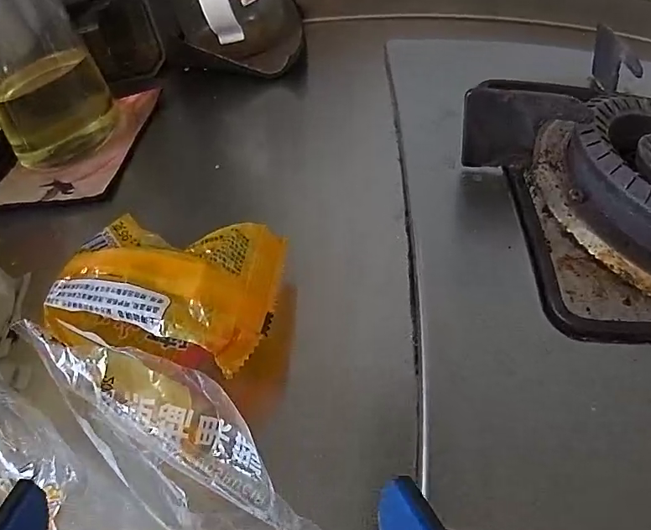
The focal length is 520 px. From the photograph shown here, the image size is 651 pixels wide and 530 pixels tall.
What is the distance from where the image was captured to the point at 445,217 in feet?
0.75

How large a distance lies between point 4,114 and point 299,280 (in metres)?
0.23

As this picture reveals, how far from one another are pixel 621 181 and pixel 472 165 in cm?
7.4

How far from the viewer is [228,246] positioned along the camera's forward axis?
0.19 meters

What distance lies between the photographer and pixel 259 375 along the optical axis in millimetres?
192

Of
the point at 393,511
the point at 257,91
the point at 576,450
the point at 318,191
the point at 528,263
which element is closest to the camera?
the point at 393,511

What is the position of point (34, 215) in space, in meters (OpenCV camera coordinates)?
(-0.176, -0.036, 0.282)

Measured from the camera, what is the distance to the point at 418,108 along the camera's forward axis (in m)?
0.29

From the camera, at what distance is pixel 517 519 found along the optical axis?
5.39 inches

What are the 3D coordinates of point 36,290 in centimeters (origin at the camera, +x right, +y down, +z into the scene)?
(-14.8, 0.9, 23.7)

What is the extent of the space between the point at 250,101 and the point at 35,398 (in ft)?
0.78

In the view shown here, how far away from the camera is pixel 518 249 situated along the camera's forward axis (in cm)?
21.3

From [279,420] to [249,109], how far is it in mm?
223

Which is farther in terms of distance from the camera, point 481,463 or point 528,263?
point 528,263

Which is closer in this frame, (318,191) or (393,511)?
(393,511)

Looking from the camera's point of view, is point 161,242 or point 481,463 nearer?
point 481,463

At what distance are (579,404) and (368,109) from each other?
0.720 feet

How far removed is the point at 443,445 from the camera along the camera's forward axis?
0.514ft

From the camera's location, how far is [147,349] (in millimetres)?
166

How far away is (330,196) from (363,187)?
18mm

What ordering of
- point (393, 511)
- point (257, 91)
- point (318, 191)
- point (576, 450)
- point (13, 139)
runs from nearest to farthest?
point (393, 511) < point (576, 450) < point (318, 191) < point (13, 139) < point (257, 91)

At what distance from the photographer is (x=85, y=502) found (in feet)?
0.52

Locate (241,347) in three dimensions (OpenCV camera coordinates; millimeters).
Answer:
(-29, 28, 175)
